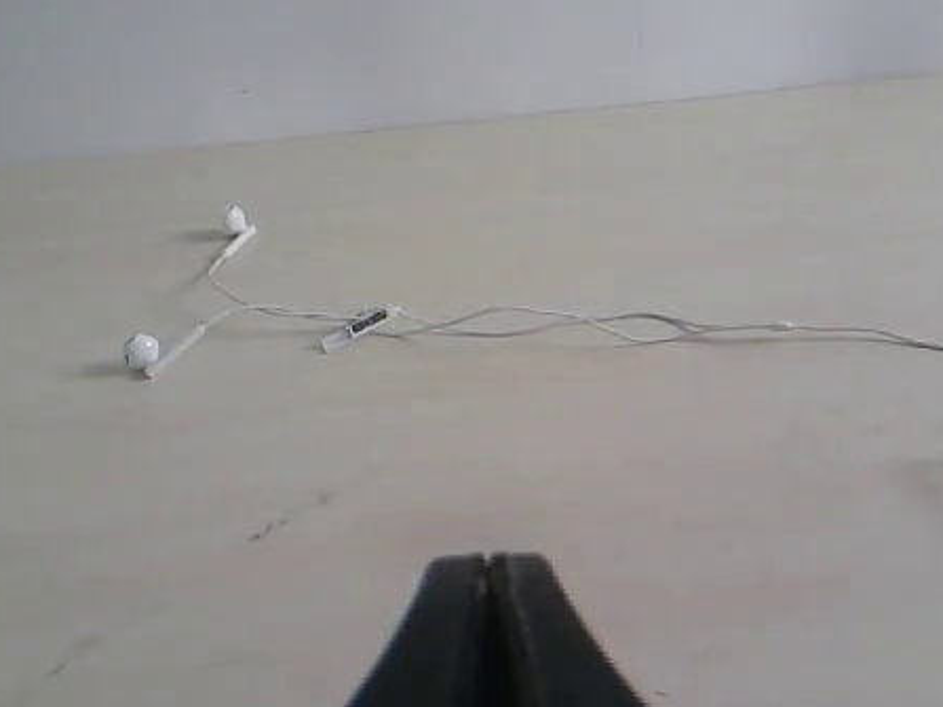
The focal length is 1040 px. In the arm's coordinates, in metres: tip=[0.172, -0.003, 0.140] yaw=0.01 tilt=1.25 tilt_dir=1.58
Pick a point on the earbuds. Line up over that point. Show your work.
Earbuds: at (144, 351)
Spot straight below the gripper: below the image
Error right in the image ≈ -0.148 m
Error up in the image ≈ 0.287 m
Image right, in the arm's axes = (cos(yaw), sin(yaw)) = (cos(0.01), sin(0.01)) = (1.000, 0.010)
Image up, in the arm's axes = (-sin(yaw), cos(yaw)) = (-0.010, 1.000)
Move = error right · image right + error up · image up = -0.148 · (1.000, 0.010) + 0.287 · (-0.010, 1.000) = (-0.151, 0.286) m
Target = tip + move = (0.172, -0.003) + (-0.151, 0.286) = (0.021, 0.283) m
Length of the move = √((-0.151)² + 0.286²) = 0.323 m
Lined up before moving (within 0.02 m)? 0.323 ≥ 0.02, so no
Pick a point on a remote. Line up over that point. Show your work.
Remote: at (361, 323)
Spot straight below the gripper: below the image
Error right in the image ≈ -0.055 m
Error up in the image ≈ 0.315 m
Image right, in the arm's axes = (cos(yaw), sin(yaw)) = (cos(0.01), sin(0.01)) = (1.000, 0.010)
Image up, in the arm's axes = (-sin(yaw), cos(yaw)) = (-0.010, 1.000)
Move = error right · image right + error up · image up = -0.055 · (1.000, 0.010) + 0.315 · (-0.010, 1.000) = (-0.058, 0.314) m
Target = tip + move = (0.172, -0.003) + (-0.058, 0.314) = (0.114, 0.311) m
Length of the move = √((-0.058)² + 0.314²) = 0.319 m
Lined up before moving (within 0.02 m)? 0.319 ≥ 0.02, so no
